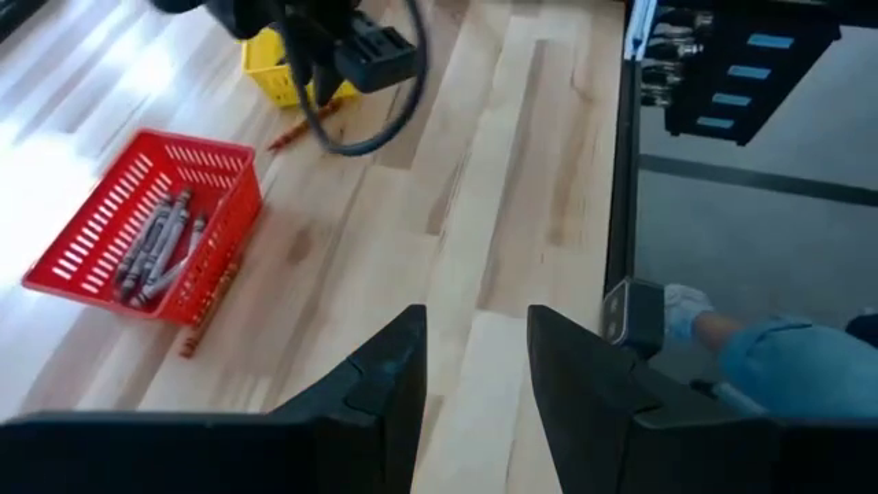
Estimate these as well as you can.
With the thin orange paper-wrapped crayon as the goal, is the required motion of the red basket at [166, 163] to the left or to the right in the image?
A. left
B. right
B

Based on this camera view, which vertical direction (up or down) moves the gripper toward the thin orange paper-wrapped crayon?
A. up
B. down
A

